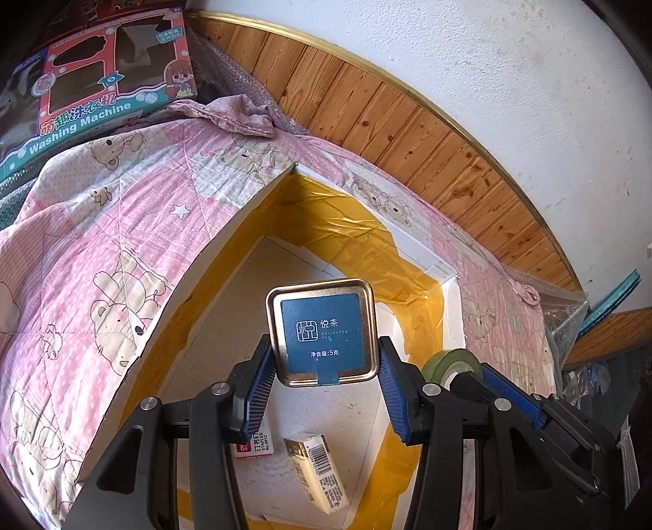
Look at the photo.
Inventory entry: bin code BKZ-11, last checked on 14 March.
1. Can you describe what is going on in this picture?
A black two-jawed gripper is holding a silver tin with a blue label over an open white box lined with yellow tape, which holds a couple of small cartons and rests on a pink quilt with cartoon animals.
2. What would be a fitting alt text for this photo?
A black robotic gripper holds a small metal tin with a blue label above an open box on a pink patterned quilt.
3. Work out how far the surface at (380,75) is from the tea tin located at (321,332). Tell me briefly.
roughly 539mm
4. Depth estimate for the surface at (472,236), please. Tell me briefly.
Close to 641mm.
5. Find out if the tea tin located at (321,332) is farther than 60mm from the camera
yes
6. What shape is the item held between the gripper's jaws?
Square with rounded corners
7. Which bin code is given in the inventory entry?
The bin code is BKZ-11.
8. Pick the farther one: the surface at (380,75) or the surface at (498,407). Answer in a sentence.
That would be the surface at (380,75).
